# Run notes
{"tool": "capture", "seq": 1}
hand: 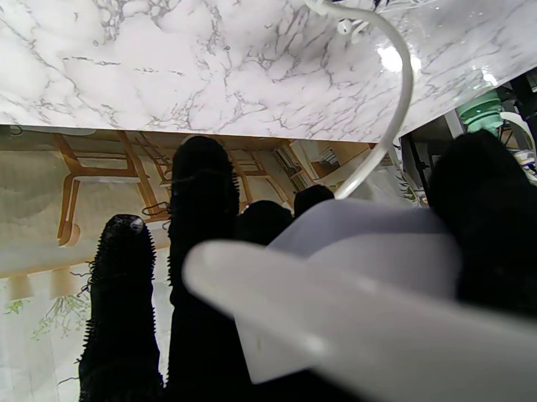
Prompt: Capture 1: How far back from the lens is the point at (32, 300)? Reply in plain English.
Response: Roughly 502 mm.

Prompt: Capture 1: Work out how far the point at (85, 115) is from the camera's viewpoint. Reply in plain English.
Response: Looks like 407 mm.

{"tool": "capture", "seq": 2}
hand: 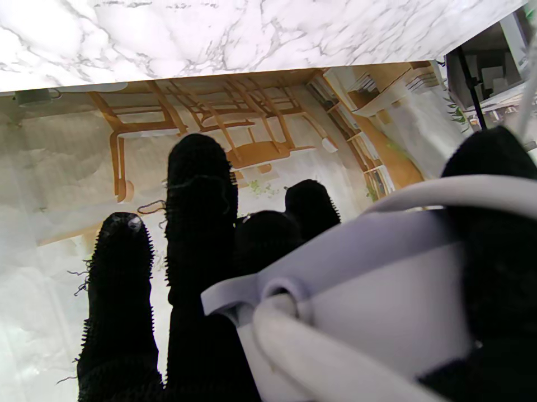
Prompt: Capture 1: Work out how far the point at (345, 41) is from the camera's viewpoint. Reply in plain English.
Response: Roughly 381 mm.

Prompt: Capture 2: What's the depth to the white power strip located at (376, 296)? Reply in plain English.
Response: It's 66 mm away.

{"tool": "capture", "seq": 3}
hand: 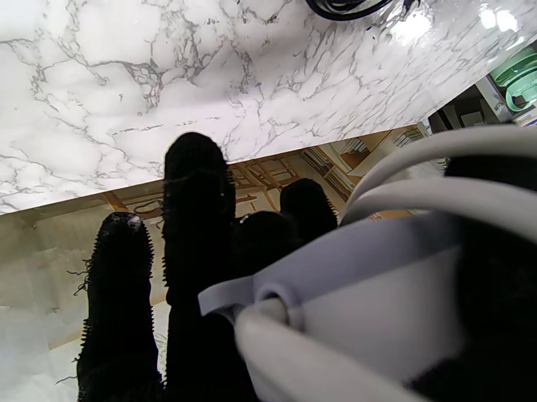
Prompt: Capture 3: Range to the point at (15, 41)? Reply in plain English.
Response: The camera is 194 mm from the point at (15, 41).

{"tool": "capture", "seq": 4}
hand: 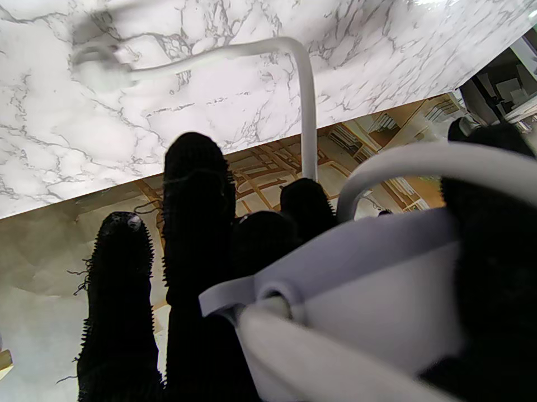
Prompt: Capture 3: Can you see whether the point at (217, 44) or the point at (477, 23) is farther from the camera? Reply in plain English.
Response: I think the point at (477, 23).

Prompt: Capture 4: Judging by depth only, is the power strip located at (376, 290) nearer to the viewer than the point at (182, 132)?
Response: Yep.

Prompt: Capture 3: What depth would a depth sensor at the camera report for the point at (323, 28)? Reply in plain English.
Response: 301 mm.

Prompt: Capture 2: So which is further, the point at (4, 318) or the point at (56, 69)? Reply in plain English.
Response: The point at (4, 318) lies farther out.

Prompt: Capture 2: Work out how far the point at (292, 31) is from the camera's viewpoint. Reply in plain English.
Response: It's about 431 mm away.

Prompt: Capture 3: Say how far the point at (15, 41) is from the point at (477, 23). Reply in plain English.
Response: My estimate is 536 mm.

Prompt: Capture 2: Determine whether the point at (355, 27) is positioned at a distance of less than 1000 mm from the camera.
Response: Yep.

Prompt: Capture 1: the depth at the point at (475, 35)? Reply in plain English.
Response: Roughly 434 mm from the viewpoint.

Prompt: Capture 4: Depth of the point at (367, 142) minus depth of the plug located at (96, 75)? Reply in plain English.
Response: Something like 803 mm.

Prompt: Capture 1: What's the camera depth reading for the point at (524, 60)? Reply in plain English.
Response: About 548 mm from the camera.

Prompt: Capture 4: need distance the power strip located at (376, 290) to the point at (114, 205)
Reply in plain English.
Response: approx 696 mm

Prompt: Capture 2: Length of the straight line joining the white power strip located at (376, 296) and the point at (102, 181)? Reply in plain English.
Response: Roughly 632 mm.

